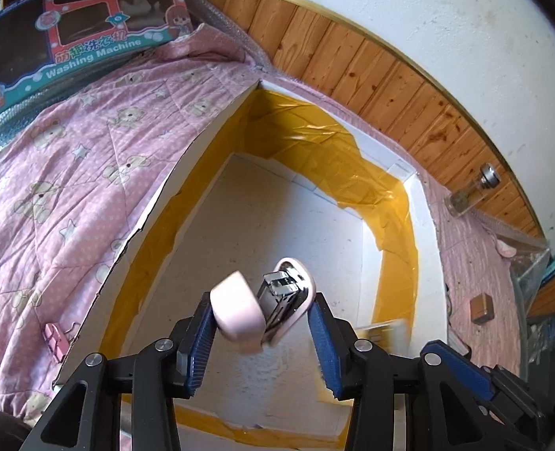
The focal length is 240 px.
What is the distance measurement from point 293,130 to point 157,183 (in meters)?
0.17

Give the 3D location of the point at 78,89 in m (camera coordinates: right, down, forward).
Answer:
(-0.358, -0.259, 0.280)

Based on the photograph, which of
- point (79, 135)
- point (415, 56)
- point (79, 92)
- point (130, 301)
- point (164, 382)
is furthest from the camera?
point (415, 56)

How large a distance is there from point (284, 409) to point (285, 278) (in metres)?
0.16

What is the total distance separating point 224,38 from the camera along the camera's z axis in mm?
446

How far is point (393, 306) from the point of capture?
21.8 centimetres

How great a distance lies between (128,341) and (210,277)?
0.10m

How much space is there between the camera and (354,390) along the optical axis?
6.1 cm

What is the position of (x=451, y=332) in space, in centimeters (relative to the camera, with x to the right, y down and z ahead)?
(31.5, 18.4, 32.1)

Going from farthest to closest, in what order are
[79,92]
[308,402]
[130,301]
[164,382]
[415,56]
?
1. [415,56]
2. [79,92]
3. [308,402]
4. [130,301]
5. [164,382]

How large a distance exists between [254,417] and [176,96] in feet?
1.53

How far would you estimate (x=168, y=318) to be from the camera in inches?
7.34

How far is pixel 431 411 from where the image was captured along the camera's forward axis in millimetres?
41

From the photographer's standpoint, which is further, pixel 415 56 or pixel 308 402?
pixel 415 56

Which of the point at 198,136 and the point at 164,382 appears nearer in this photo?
the point at 164,382

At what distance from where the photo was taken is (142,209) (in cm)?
22.8

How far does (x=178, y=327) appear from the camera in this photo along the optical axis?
8.7cm

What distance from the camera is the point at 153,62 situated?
38.1 centimetres

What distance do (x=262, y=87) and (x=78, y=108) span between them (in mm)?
299

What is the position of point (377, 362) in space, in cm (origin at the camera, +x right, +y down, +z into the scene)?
(3.3, 4.4, 6.6)

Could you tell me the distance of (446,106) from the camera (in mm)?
483

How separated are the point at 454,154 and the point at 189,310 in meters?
0.77

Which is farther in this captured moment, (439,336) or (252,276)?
(252,276)
